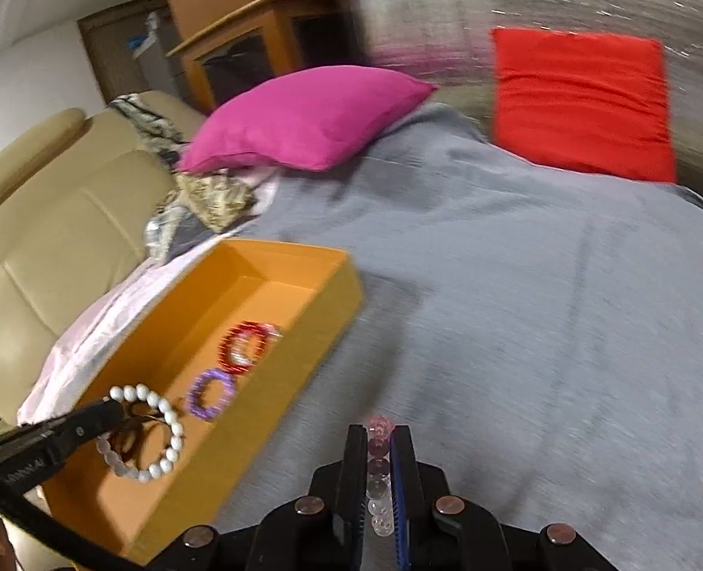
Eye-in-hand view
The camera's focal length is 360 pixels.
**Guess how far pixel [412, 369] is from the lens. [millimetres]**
About 286 mm.

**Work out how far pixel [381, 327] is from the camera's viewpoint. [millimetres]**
About 333 mm.

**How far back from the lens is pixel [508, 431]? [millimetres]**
About 218 mm.

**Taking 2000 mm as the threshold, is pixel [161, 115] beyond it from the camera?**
No.

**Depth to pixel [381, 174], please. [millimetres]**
About 550 mm.

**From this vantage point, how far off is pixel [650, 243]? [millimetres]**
About 327 mm.

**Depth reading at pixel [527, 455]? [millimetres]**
About 199 mm.

